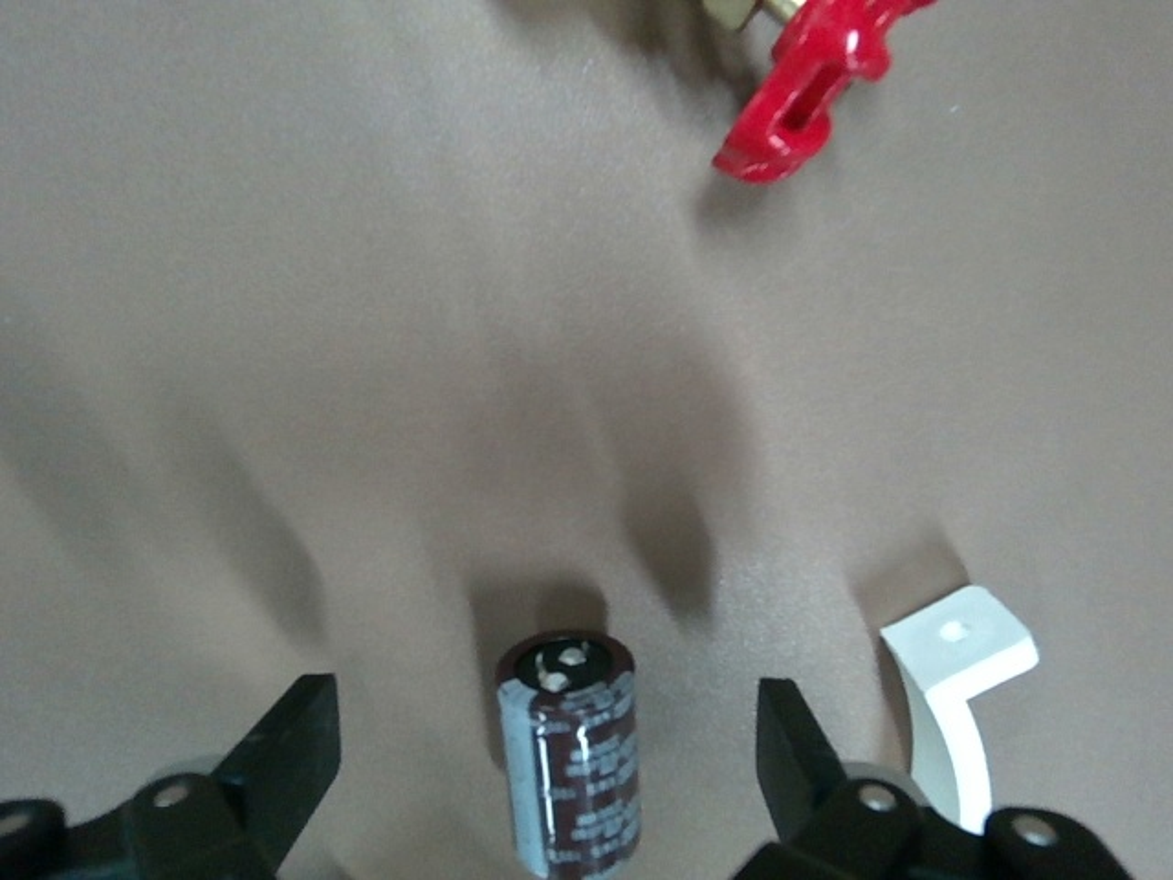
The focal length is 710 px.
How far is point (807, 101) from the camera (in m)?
0.105
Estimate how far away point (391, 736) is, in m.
0.174
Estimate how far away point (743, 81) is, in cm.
13.8
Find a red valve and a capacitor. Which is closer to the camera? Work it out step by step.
Red valve: pixel (833, 41), depth ≈ 9.8 cm
Capacitor: pixel (569, 679), depth ≈ 14.7 cm
Depths: 9.8 < 14.7
Answer: red valve
